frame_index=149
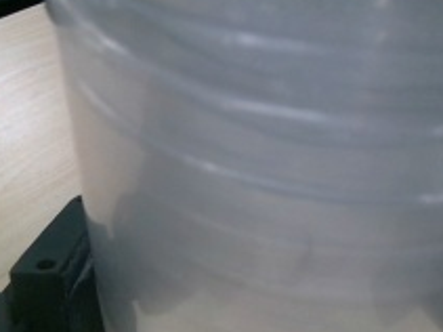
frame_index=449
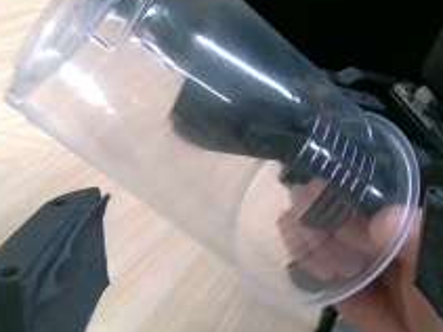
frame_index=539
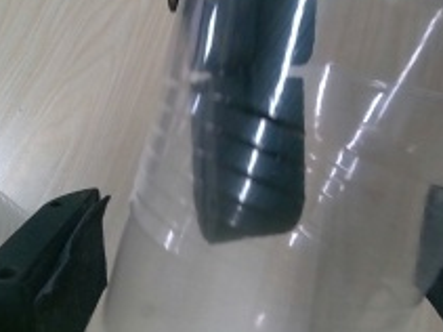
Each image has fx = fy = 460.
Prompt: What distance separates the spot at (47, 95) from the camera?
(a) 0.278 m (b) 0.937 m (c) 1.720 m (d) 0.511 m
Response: a

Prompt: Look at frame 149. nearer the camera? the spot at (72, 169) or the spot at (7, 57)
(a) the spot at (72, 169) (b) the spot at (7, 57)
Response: a

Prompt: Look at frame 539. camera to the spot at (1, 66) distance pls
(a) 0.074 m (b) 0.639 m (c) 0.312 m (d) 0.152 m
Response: c

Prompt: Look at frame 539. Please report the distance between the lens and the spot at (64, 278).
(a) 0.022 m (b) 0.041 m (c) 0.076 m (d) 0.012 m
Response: c

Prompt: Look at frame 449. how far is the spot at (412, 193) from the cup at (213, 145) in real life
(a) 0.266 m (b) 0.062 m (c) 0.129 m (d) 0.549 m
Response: b

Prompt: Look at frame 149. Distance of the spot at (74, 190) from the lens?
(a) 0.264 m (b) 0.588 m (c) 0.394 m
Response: a

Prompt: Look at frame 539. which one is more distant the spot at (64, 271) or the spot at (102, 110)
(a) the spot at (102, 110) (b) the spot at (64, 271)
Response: a

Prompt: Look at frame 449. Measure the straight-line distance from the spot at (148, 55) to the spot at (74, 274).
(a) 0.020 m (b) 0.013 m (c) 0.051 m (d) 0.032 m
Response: c

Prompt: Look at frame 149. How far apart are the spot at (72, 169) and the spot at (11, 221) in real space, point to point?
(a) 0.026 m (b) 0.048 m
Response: b

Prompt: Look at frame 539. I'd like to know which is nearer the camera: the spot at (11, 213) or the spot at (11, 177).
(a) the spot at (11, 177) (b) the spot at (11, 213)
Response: b

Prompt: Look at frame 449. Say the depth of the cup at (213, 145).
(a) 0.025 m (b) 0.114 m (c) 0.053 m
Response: b

